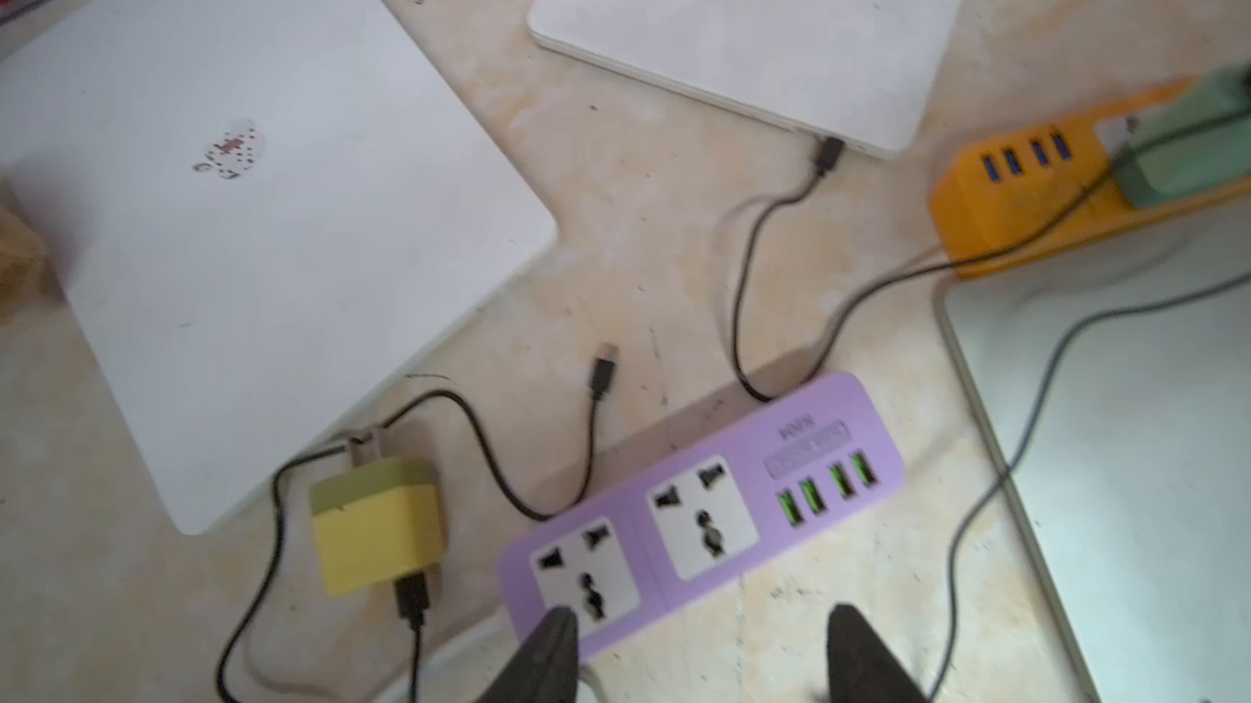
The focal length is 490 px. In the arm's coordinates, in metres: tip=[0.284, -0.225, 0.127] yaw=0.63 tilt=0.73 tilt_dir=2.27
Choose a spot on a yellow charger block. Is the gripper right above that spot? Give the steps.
Yellow charger block: pixel (376, 509)
Spot straight below the gripper: (709, 569)
Offset right in the picture ≈ -0.138 m
Offset up in the picture ≈ 0.020 m
Picture right, in the arm's axes = (cos(yaw), sin(yaw)) = (cos(0.63), sin(0.63)) = (0.808, 0.589)
Picture up, in the arm's axes = (-sin(yaw), cos(yaw)) = (-0.589, 0.808)
Move = offset right × picture right + offset up × picture up = -0.138 × (0.808, 0.589) + 0.020 × (-0.589, 0.808) = (-0.123, -0.065) m
Target = tip + move = (0.284, -0.225) + (-0.123, -0.065) = (0.161, -0.290) m
Distance to move = √((-0.123)² + (-0.065)²) = 0.139 m
Lined up (within 0.02 m)? 0.139 ≥ 0.02, so no
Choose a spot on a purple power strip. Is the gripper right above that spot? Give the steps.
Purple power strip: pixel (807, 437)
Spot straight below the gripper: (709, 569)
Offset right in the picture ≈ 0.038 m
Offset up in the picture ≈ 0.045 m
Picture right, in the arm's axes = (cos(yaw), sin(yaw)) = (cos(0.63), sin(0.63)) = (0.808, 0.589)
Picture up, in the arm's axes = (-sin(yaw), cos(yaw)) = (-0.589, 0.808)
Move = offset right × picture right + offset up × picture up = 0.038 × (0.808, 0.589) + 0.045 × (-0.589, 0.808) = (0.004, 0.059) m
Target = tip + move = (0.284, -0.225) + (0.004, 0.059) = (0.288, -0.166) m
Distance to move = √(0.004² + 0.059²) = 0.059 m
Lined up (within 0.02 m)? 0.059 ≥ 0.02, so no
